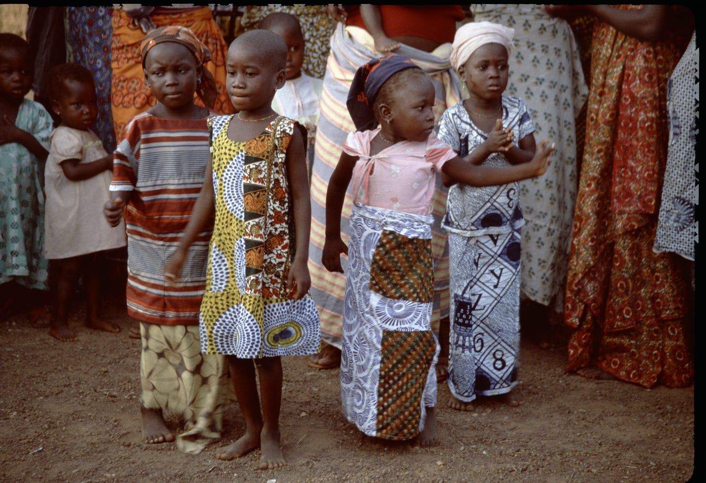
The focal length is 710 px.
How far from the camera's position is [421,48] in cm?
397

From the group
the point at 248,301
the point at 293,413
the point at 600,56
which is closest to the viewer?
the point at 248,301

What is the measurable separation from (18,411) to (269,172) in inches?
72.8

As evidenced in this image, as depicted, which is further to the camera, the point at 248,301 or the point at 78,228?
the point at 78,228

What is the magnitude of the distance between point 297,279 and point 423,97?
0.90 meters

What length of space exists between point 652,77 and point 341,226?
1.89m

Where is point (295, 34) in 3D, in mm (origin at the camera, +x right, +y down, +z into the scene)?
(-367, -1317, 4500)

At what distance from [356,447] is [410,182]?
118 centimetres

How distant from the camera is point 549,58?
4379 mm

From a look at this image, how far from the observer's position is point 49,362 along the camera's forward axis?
13.8 feet

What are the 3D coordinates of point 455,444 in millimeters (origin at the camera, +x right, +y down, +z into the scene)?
(456, 907, 3168)

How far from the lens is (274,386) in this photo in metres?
2.89

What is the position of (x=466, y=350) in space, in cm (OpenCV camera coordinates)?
(58, 55, 358)

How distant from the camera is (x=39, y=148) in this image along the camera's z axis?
479 centimetres

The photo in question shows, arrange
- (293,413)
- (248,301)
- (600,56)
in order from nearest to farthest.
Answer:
(248,301), (293,413), (600,56)

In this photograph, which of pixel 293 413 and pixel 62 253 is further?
pixel 62 253

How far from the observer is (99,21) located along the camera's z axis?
496 cm

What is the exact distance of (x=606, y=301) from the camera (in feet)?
13.6

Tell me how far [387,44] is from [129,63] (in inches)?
72.4

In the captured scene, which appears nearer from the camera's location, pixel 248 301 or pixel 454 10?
pixel 248 301

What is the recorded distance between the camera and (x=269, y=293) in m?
2.83

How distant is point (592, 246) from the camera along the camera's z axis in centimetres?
413

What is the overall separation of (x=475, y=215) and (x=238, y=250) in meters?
1.28
